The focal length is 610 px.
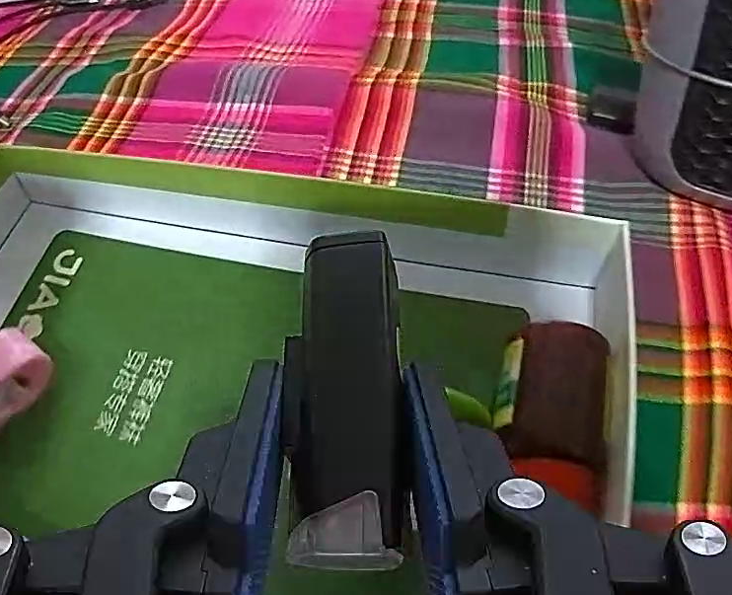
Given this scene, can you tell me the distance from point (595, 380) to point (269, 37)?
0.249 m

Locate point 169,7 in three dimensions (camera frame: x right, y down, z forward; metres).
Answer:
(-0.123, -0.180, 0.334)

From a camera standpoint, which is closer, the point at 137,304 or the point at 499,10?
the point at 137,304

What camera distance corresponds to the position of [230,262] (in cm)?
21.3

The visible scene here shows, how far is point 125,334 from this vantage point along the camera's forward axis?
19.8 cm

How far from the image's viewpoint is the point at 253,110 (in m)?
0.264

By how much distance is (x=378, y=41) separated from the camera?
0.295 meters

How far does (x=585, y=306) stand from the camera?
7.67 inches

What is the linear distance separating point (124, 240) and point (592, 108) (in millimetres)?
208

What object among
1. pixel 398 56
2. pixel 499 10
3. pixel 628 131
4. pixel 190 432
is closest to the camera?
pixel 190 432

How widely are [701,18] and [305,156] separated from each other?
16.3 centimetres

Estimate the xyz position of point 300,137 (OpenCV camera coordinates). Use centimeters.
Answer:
(-2.8, -6.8, 25.2)

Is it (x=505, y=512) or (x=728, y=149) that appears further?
(x=728, y=149)

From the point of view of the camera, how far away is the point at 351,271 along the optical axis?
12.1cm

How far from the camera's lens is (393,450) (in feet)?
0.345

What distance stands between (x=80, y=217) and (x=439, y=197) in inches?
5.82

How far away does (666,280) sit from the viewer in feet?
0.659

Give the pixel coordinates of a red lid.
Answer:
(558, 478)
